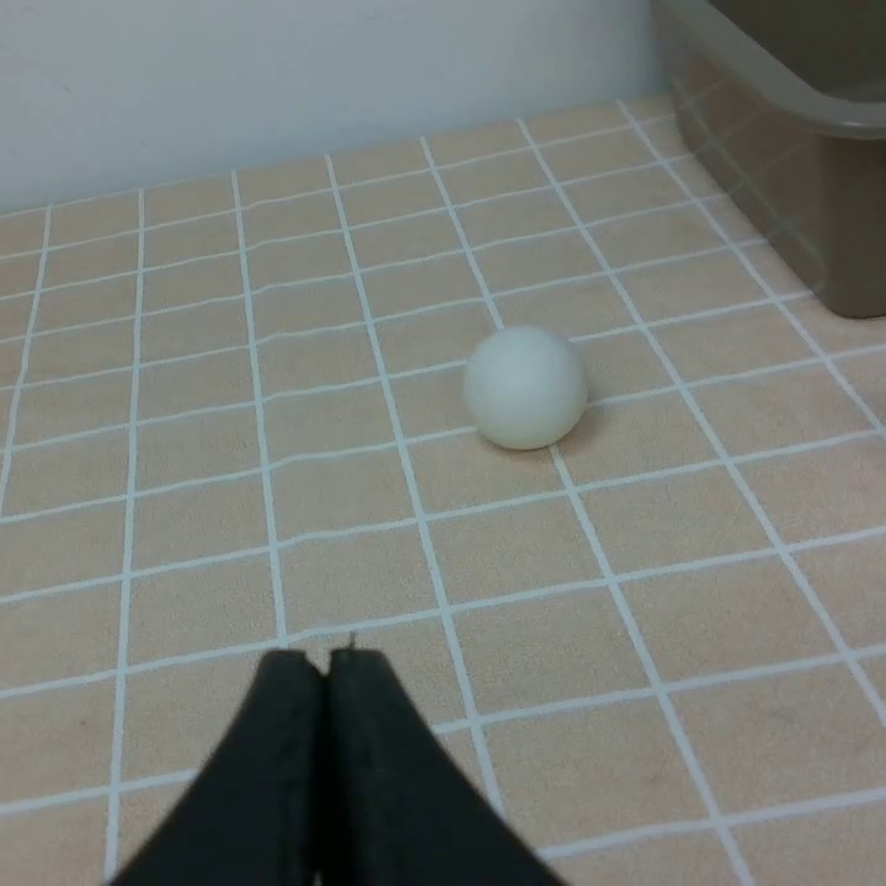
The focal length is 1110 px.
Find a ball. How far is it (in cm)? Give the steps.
Location: (526, 388)
Endpoints: (512, 326), (539, 450)
Apparent span = √((539 - 512)² + (450 - 326)²) = 127 px
Real span ≈ 4.0 cm
Distance from the camera = focal length · real span / apparent span = 1110 · 4.0 / 127 = 35.0 cm
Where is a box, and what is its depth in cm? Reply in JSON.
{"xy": [863, 116], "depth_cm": 31.3}
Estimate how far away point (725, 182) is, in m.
0.456
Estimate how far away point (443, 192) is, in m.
0.507
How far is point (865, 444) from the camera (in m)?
0.340
